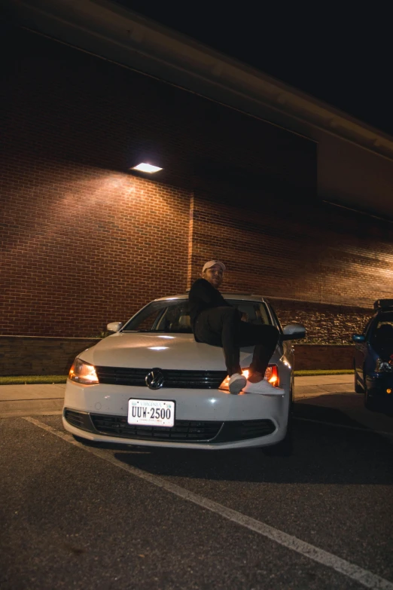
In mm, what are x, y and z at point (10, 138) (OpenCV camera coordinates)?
(-3699, -3109, 10188)

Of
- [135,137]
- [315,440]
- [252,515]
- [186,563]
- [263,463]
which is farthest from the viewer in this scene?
[135,137]

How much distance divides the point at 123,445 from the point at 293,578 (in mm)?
1911

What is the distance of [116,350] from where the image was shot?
175 inches

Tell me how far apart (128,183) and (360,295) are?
9.02m

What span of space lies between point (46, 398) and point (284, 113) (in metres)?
11.5

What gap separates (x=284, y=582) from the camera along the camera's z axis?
247 centimetres

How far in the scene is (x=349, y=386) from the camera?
1098 centimetres

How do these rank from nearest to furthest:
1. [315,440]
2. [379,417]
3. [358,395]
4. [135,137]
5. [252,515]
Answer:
[252,515], [315,440], [379,417], [358,395], [135,137]

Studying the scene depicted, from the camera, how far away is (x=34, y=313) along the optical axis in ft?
34.0

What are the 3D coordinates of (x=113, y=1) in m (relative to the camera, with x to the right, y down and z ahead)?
(-1.74, -6.13, 10.75)

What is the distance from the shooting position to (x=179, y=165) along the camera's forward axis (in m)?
12.6

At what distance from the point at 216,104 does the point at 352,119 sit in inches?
221

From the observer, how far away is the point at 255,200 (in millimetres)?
14094

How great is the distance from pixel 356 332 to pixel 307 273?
2822 millimetres

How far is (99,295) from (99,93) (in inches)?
177

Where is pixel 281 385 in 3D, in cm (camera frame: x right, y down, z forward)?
(72, 76, 434)

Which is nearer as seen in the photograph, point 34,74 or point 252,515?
point 252,515

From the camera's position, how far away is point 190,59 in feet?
42.2

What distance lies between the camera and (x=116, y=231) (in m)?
11.5

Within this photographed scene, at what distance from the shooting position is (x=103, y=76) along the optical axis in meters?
11.5

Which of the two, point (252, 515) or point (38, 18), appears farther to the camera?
point (38, 18)

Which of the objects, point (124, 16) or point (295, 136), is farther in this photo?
point (295, 136)
